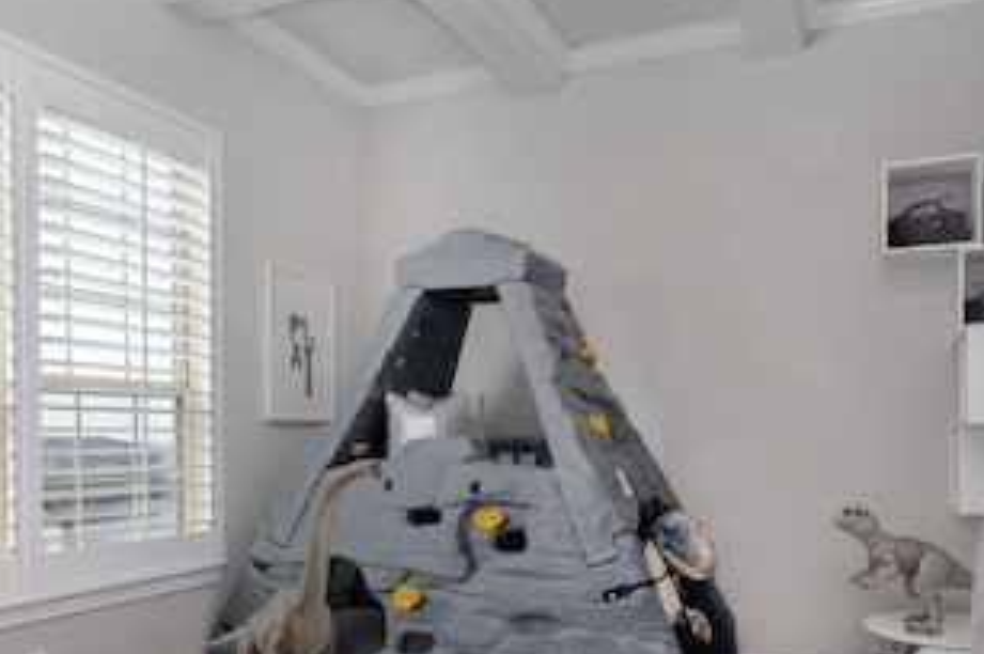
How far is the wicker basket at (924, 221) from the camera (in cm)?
306.4
